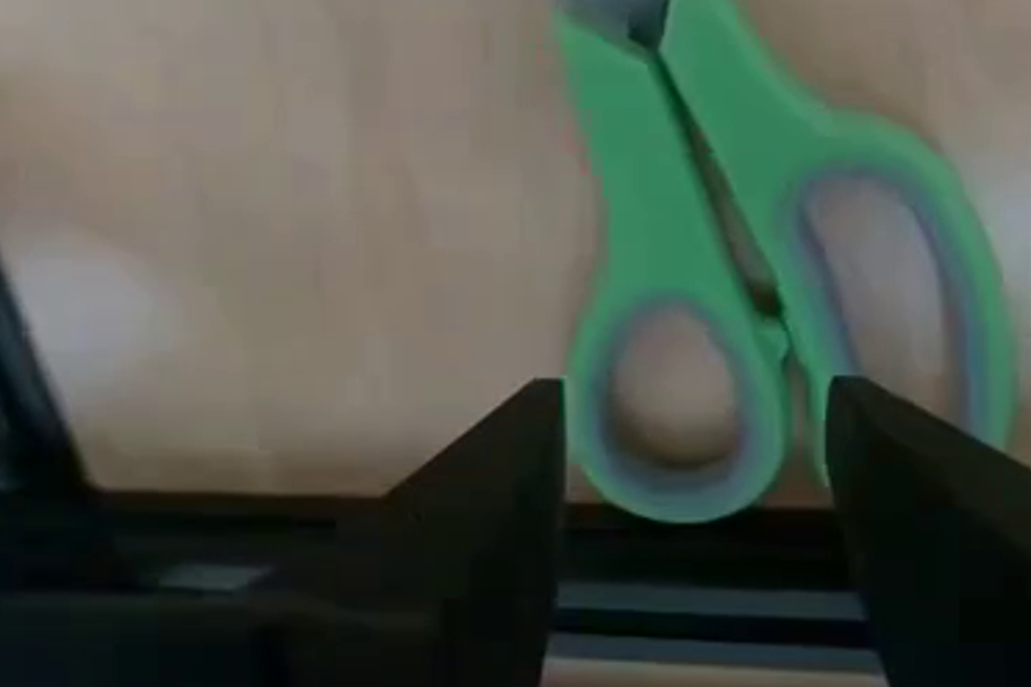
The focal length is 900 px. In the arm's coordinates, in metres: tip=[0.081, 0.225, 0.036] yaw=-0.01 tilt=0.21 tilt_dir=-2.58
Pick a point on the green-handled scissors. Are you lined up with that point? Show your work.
Green-handled scissors: pixel (646, 212)
Where the gripper would land: (715, 269)
Gap right in the image ≈ -0.011 m
Gap up in the image ≈ 0.009 m
Image right, in the arm's axes = (cos(yaw), sin(yaw)) = (cos(-0.01), sin(-0.01)) = (1.000, -0.010)
Image up, in the arm's axes = (-sin(yaw), cos(yaw)) = (0.010, 1.000)
Move = gap right * image right + gap up * image up = -0.011 * (1.000, -0.010) + 0.009 * (0.010, 1.000) = (-0.011, 0.009) m
Goal = tip + move = (0.081, 0.225) + (-0.011, 0.009) = (0.070, 0.234) m
Length of the move = sqrt((-0.011)^2 + 0.009^2) = 0.014 m
Lined up (within 0.02 m)? 0.014 < 0.02, so yes
